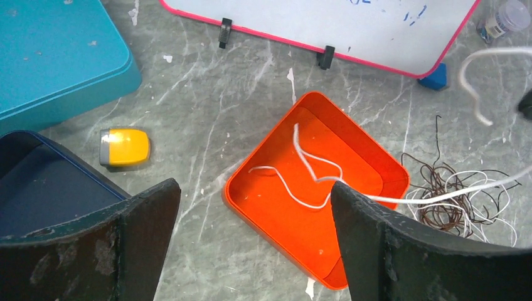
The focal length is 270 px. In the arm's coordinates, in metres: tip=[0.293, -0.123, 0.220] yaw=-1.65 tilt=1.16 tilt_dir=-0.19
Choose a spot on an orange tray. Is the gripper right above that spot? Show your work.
Orange tray: pixel (296, 227)
Going straight down, the gripper lands at: (219, 206)
Offset right in the picture ≈ 0.103 m
Offset up in the picture ≈ -0.025 m
Picture right, in the arm's axes = (cos(yaw), sin(yaw)) = (cos(-1.65), sin(-1.65)) = (-0.079, -0.997)
Picture up, in the arm's axes = (-sin(yaw), cos(yaw)) = (0.997, -0.079)
Move = offset right × picture right + offset up × picture up = 0.103 × (-0.079, -0.997) + (-0.025) × (0.997, -0.079) = (-0.033, -0.101) m
Goal = tip + move = (0.293, -0.123) + (-0.033, -0.101) = (0.260, -0.224) m
Distance to move = √((-0.033)² + (-0.101)²) = 0.106 m
Lined up (within 0.02 m)? 0.106 ≥ 0.02, so no
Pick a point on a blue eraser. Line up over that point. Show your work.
Blue eraser: pixel (435, 81)
Going straight down, the gripper lands at: (219, 206)
Offset right in the picture ≈ 0.346 m
Offset up in the picture ≈ 0.214 m
Picture right, in the arm's axes = (cos(yaw), sin(yaw)) = (cos(-1.65), sin(-1.65)) = (-0.079, -0.997)
Picture up, in the arm's axes = (-sin(yaw), cos(yaw)) = (0.997, -0.079)
Move = offset right × picture right + offset up × picture up = 0.346 × (-0.079, -0.997) + 0.214 × (0.997, -0.079) = (0.186, -0.362) m
Goal = tip + move = (0.293, -0.123) + (0.186, -0.362) = (0.479, -0.485) m
Distance to move = √(0.186² + (-0.362)²) = 0.407 m
Lined up before moving (within 0.02 m)? 0.407 ≥ 0.02, so no
